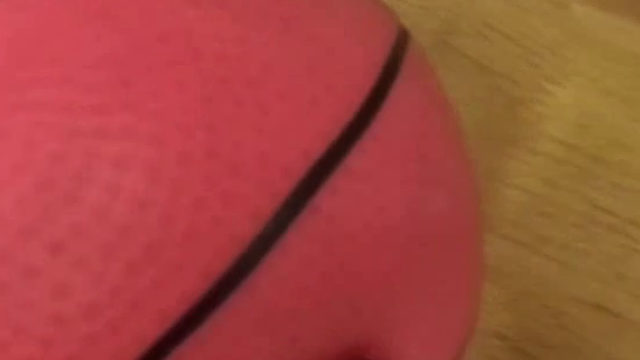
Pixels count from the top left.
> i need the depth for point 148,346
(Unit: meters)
about 0.110 meters
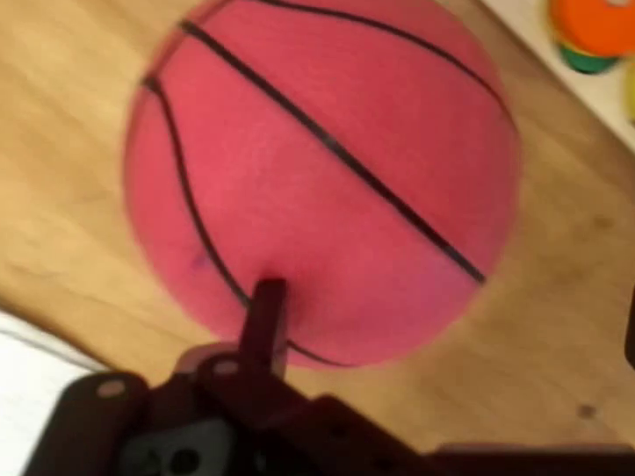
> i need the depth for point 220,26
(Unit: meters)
about 0.151 meters
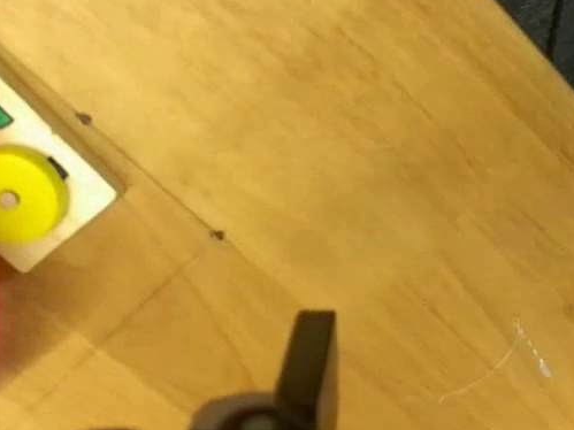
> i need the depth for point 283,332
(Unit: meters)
about 0.367 meters
